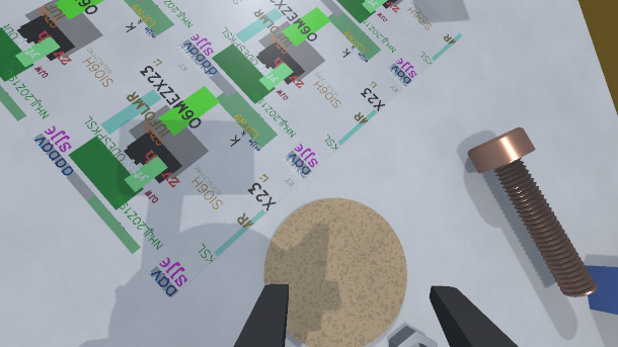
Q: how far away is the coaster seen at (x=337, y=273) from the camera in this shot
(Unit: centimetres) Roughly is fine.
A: 19
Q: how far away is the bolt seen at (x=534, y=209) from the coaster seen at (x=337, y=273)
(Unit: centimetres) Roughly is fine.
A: 14
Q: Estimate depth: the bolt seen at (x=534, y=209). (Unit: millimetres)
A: 201
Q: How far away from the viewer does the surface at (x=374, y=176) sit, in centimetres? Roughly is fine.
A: 22
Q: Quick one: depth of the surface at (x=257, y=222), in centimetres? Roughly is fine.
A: 20
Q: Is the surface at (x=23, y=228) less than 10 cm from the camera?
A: No.
